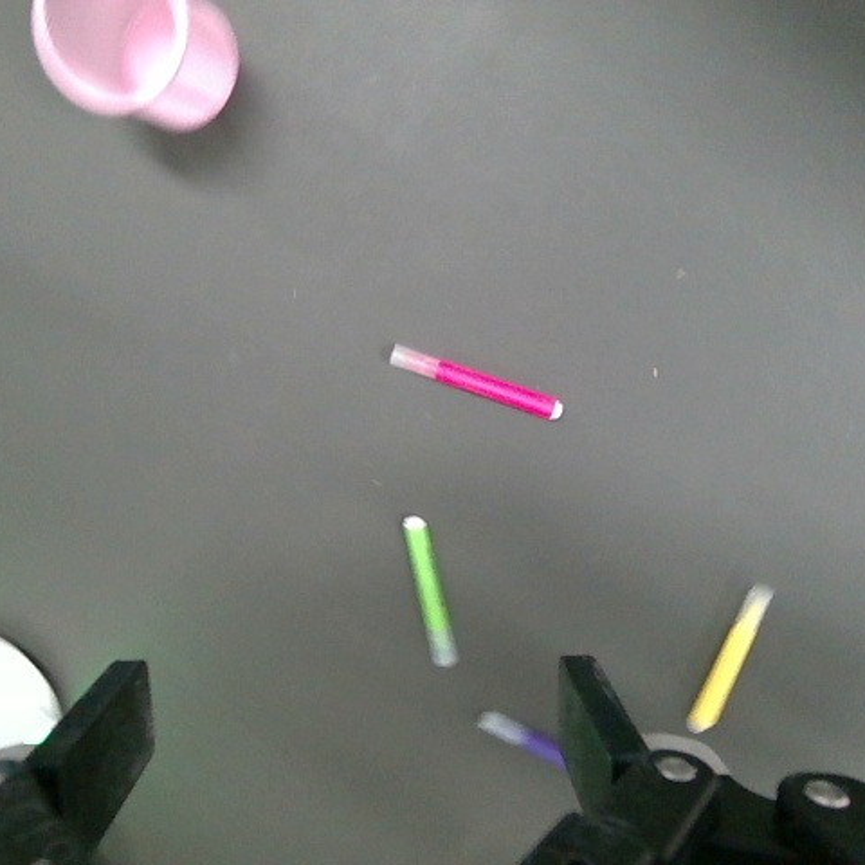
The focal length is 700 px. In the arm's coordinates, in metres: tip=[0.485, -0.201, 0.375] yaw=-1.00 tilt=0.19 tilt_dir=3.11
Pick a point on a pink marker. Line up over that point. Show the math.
Pink marker: at (442, 370)
Going straight down, the gripper lands at: (442, 399)
Offset right in the image ≈ 0.001 m
Offset up in the image ≈ 0.024 m
Image right, in the arm's axes = (cos(yaw), sin(yaw)) = (cos(-1.00), sin(-1.00)) = (0.540, -0.841)
Image up, in the arm's axes = (-sin(yaw), cos(yaw)) = (0.841, 0.540)
Move = offset right × image right + offset up × image up = 0.001 × (0.540, -0.841) + 0.024 × (0.841, 0.540) = (0.021, 0.012) m
Target = tip + move = (0.485, -0.201) + (0.021, 0.012) = (0.506, -0.189) m
Distance to move = √(0.021² + 0.012²) = 0.024 m
Lined up before the move (within 0.02 m)? 0.024 ≥ 0.02, so no
